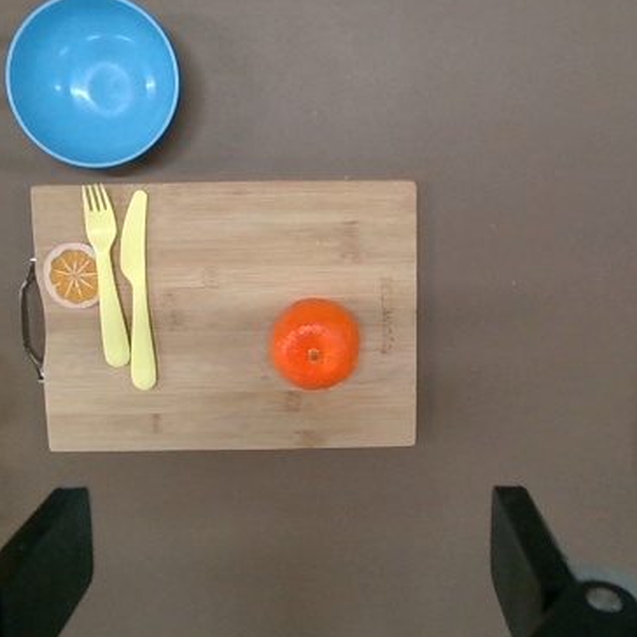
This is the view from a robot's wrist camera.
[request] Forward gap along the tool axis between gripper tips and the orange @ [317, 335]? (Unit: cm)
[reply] 36.9 cm
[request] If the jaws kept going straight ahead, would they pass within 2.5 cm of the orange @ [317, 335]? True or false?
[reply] False
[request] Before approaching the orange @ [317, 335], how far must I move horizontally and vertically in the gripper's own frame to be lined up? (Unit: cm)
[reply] Left by 0.5 cm and down by 4.1 cm
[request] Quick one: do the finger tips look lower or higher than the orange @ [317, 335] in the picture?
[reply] Lower
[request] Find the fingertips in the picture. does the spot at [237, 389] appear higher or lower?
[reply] Higher
